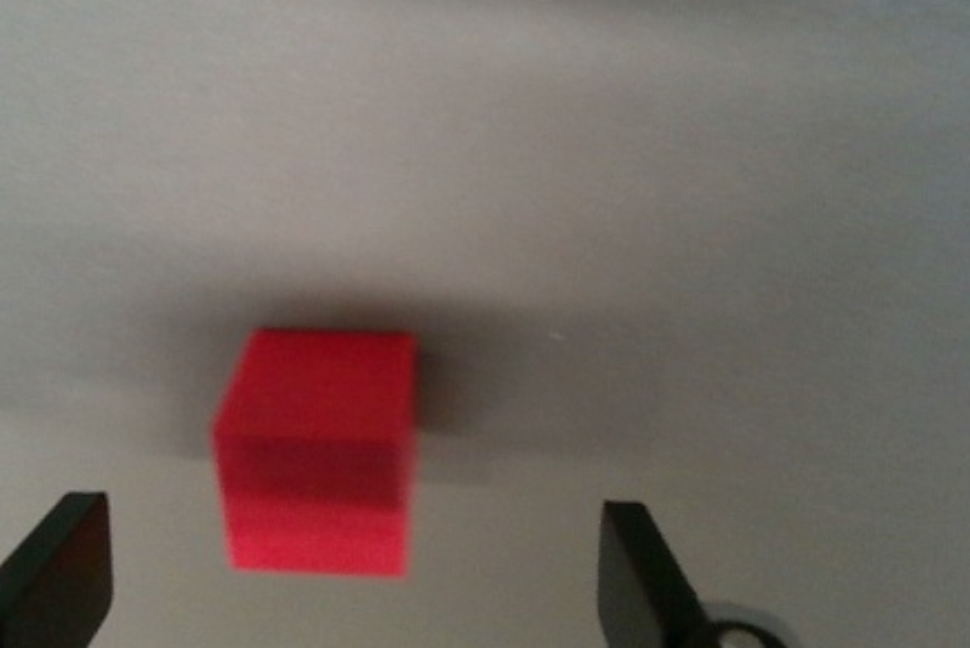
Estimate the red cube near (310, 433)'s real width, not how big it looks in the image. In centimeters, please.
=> 3.5 centimeters
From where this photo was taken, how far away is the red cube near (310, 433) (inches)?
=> 6.0 inches
